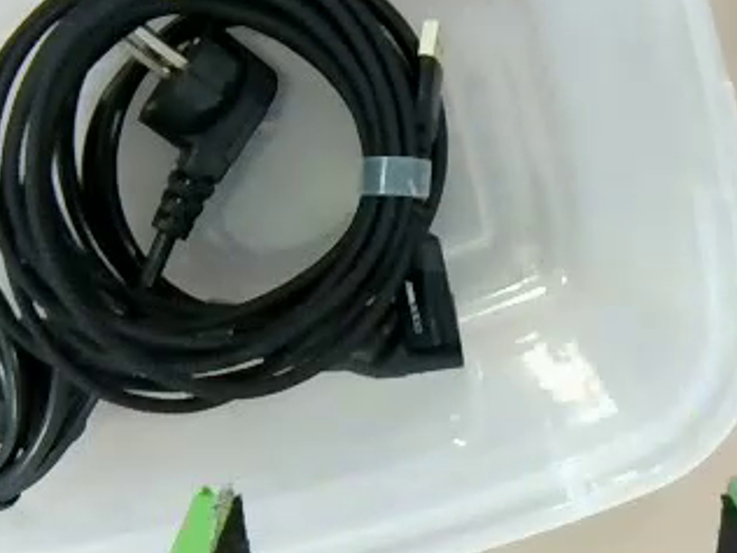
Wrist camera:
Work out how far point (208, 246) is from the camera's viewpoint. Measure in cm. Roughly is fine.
28
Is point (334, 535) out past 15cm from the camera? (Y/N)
Y
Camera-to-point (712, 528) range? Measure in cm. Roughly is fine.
31
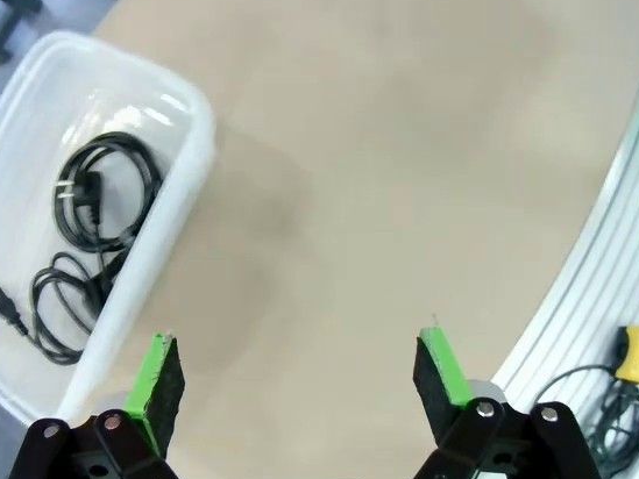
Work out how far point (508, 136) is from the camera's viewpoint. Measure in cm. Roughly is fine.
41
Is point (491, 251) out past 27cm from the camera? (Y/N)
Y
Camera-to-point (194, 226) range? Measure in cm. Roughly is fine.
41
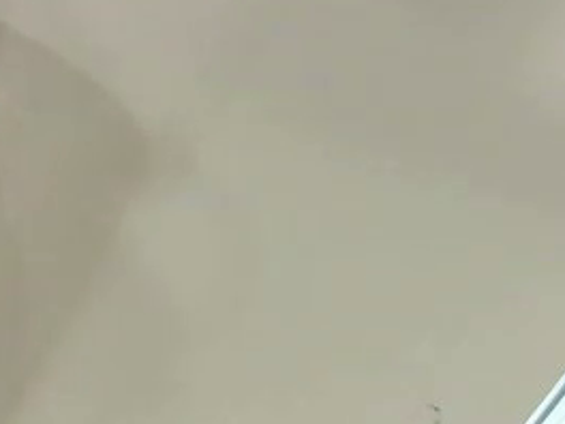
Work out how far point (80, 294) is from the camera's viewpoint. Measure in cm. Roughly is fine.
41
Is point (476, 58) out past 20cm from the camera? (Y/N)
Y
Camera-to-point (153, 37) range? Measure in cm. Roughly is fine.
42
